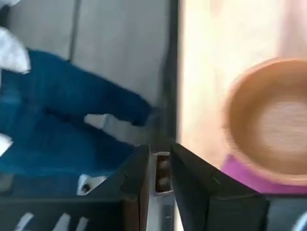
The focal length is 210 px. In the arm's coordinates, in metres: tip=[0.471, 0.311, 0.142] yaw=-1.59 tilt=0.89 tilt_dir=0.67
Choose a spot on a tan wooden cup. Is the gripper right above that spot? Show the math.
Tan wooden cup: pixel (288, 115)
Spot straight below the gripper: (231, 162)
Error right in the picture: about 0.054 m
Error up in the picture: about 0.041 m
Picture right, in the arm's axes = (cos(yaw), sin(yaw)) = (cos(-1.59), sin(-1.59)) = (-0.019, -1.000)
Picture up, in the arm's axes = (-sin(yaw), cos(yaw)) = (1.000, -0.019)
Move = error right * picture right + error up * picture up = 0.054 * (-0.019, -1.000) + 0.041 * (1.000, -0.019) = (0.040, -0.055) m
Goal = tip + move = (0.471, 0.311) + (0.040, -0.055) = (0.511, 0.256) m
Length of the move = sqrt(0.040^2 + (-0.055)^2) = 0.068 m
Lined up (within 0.02 m)? 0.068 >= 0.02, so no
